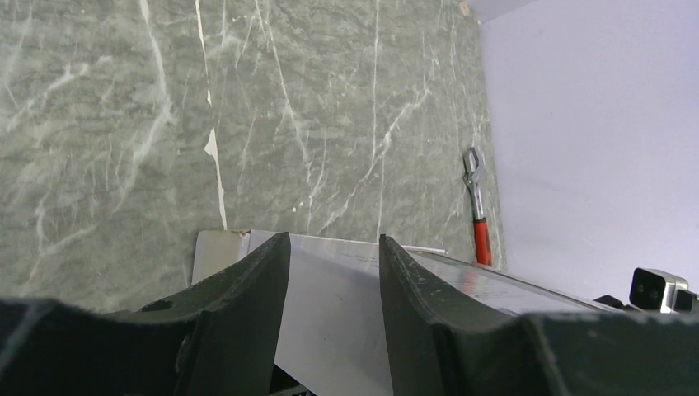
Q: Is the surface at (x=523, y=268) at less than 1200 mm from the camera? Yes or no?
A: Yes.
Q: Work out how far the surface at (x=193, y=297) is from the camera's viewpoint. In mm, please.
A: 80 mm.
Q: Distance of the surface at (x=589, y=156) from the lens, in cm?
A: 64.6 cm.
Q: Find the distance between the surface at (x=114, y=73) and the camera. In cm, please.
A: 22.6 cm.
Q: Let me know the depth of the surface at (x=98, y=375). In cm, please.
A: 4.3 cm.
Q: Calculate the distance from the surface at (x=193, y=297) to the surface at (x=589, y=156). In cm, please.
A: 74.7 cm.
